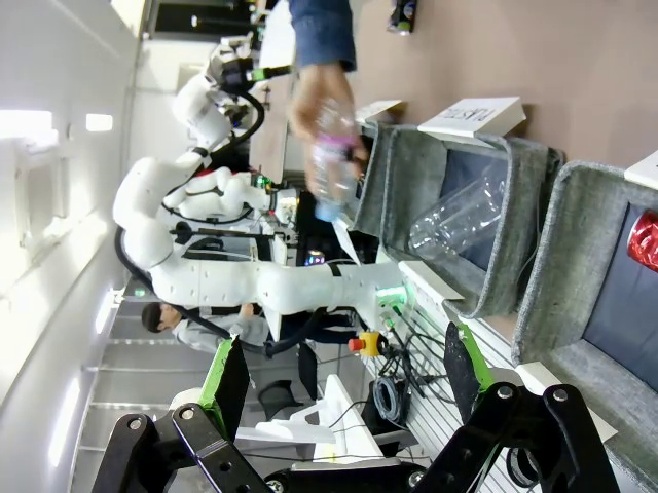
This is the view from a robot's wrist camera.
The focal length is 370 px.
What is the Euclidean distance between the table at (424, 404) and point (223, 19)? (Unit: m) 5.510 m
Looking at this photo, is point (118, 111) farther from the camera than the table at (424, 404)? yes
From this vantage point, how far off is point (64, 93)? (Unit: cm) 257.1 cm
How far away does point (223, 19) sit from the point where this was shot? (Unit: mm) 4508 mm
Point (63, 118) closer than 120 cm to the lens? no
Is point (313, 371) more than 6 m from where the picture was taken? no
